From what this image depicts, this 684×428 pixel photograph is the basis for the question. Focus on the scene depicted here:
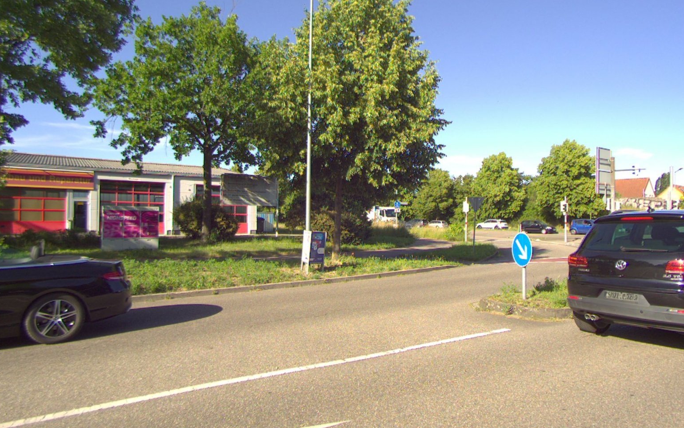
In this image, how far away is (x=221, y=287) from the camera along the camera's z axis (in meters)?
10.1

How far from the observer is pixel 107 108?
57.6ft

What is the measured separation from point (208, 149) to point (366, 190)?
8.83m

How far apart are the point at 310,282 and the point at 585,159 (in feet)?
198

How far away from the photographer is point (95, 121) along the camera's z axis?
17412 millimetres

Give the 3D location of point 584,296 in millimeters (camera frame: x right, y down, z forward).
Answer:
(3066, 996, 5552)

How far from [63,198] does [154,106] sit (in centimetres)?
1445

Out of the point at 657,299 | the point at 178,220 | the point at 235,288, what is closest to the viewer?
the point at 657,299

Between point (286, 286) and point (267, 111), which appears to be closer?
point (286, 286)

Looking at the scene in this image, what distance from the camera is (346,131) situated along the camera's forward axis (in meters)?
13.1

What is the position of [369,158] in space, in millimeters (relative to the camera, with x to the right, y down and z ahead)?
(832, -1626, 13421)

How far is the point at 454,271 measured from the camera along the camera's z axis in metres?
13.7

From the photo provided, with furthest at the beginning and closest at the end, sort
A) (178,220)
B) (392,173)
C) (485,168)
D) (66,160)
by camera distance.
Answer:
(485,168) → (66,160) → (178,220) → (392,173)

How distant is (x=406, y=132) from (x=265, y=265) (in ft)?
17.9

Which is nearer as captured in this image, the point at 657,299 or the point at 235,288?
the point at 657,299

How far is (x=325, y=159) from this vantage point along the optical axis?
15.2 m

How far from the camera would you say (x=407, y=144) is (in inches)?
532

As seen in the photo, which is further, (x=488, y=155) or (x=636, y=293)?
(x=488, y=155)

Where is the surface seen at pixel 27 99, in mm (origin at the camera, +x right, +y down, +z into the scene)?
(-6743, -2365, 9361)

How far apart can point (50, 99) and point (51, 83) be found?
2.76ft

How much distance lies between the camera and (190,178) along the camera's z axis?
30.8 meters

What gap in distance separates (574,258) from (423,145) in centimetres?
915

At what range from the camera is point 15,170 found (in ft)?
83.0
